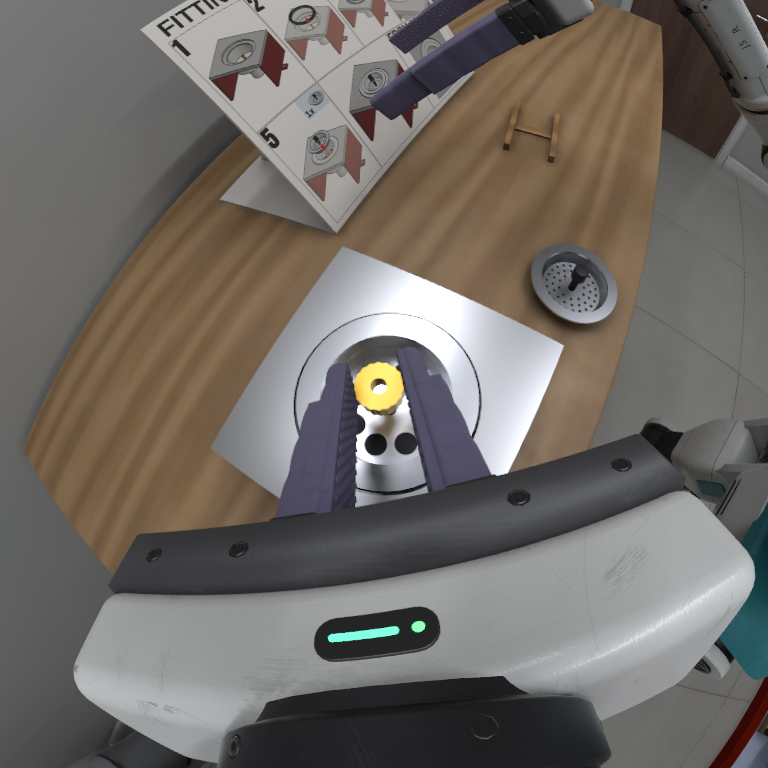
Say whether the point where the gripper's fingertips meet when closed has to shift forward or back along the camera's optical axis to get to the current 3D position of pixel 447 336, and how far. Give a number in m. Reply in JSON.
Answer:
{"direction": "forward", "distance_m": 0.029}

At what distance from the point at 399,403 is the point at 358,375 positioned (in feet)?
0.089

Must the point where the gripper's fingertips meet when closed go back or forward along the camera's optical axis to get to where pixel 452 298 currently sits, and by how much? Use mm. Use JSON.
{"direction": "forward", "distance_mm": 38}

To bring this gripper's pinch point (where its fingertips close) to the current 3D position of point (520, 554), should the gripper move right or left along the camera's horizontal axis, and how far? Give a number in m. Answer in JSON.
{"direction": "right", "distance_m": 0.027}

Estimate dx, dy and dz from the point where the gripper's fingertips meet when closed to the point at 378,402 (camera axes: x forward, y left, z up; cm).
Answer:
(-0.7, -0.1, -1.4)

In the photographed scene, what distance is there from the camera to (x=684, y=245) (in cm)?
127.8

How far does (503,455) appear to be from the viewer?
0.698 feet

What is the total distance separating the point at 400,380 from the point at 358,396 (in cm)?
2.4

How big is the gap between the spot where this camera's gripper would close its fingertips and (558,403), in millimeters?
193

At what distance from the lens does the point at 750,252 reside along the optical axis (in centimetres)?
123.4

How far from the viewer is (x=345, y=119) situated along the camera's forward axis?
35.5 centimetres

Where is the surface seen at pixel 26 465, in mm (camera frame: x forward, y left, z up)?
(397, 548, -125)

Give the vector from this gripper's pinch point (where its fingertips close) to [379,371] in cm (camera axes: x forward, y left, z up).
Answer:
(-0.2, -0.2, 0.2)

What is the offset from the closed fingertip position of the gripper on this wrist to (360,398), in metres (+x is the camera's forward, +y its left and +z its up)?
(-0.005, 0.008, -0.012)

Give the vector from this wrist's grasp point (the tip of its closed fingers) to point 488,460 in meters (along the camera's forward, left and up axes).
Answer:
(0.005, -0.064, -0.049)

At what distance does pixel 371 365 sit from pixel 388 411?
0.087 ft

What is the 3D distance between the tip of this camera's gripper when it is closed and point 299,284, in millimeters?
216

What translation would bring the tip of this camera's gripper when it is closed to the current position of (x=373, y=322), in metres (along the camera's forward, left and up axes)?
(0.037, 0.003, 0.035)

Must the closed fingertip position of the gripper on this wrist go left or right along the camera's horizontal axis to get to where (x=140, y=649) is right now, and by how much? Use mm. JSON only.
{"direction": "left", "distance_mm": 40}

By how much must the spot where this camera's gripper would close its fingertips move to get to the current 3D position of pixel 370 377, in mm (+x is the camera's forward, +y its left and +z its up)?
(-2, 3, -1)
